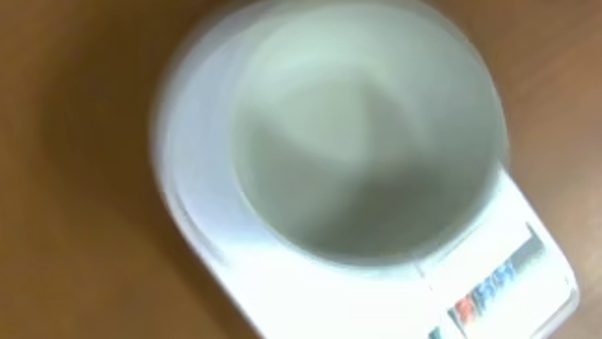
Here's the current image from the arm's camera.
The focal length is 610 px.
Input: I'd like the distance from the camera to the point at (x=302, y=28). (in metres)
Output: 0.265m.
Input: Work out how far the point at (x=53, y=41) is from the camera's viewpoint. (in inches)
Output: 12.4in.
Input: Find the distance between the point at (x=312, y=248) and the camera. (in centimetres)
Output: 27.1cm.
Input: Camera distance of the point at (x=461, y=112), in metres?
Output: 0.288m.
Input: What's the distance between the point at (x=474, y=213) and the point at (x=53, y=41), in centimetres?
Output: 22.9cm.
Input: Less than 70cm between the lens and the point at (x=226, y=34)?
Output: Yes.
